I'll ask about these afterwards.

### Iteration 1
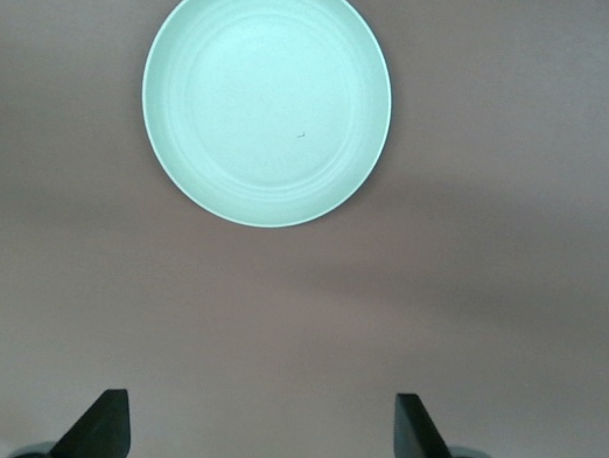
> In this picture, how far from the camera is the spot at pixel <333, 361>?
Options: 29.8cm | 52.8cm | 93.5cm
52.8cm
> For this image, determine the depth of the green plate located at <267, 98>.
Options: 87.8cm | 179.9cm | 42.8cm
42.8cm
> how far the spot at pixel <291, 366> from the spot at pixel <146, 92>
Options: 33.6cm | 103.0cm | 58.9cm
33.6cm

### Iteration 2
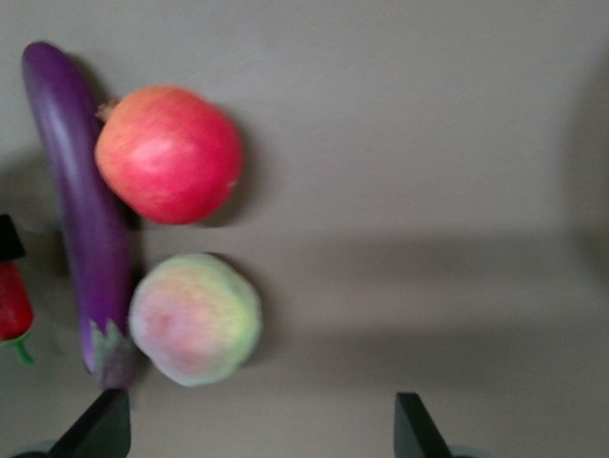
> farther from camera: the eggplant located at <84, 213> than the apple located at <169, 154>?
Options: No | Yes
Yes
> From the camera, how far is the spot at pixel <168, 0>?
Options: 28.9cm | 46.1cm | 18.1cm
28.9cm
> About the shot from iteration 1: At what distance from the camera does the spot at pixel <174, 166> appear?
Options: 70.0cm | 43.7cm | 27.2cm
43.7cm

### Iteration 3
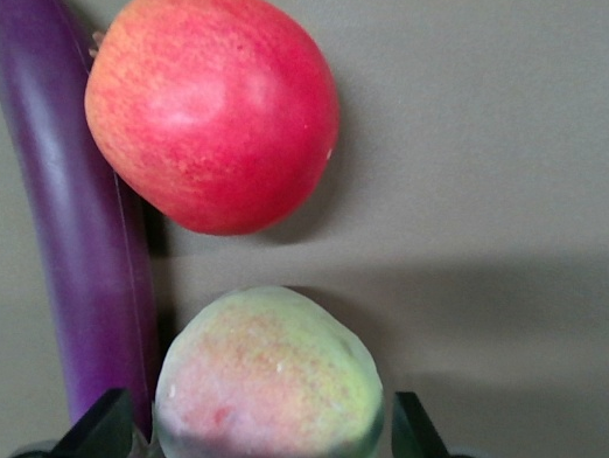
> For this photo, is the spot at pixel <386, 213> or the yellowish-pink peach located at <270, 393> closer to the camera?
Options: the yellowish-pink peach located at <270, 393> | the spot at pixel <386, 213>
the yellowish-pink peach located at <270, 393>
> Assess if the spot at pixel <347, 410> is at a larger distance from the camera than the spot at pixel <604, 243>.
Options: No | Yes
No

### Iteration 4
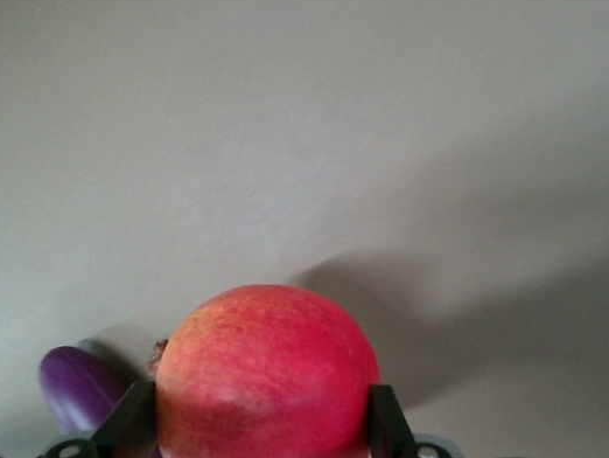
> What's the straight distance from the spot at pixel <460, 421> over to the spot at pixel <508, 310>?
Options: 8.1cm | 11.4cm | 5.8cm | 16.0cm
5.8cm
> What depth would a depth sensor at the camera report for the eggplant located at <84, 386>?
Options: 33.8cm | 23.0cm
23.0cm
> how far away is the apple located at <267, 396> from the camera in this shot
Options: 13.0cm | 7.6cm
13.0cm
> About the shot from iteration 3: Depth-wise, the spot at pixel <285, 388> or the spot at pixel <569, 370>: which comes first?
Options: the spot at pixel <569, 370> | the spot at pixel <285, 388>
the spot at pixel <285, 388>
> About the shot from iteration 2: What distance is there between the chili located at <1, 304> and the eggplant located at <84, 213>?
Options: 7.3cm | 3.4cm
7.3cm
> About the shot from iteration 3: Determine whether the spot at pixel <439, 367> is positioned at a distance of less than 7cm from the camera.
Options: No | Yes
No
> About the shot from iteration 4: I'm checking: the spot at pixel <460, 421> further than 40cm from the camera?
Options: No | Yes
No
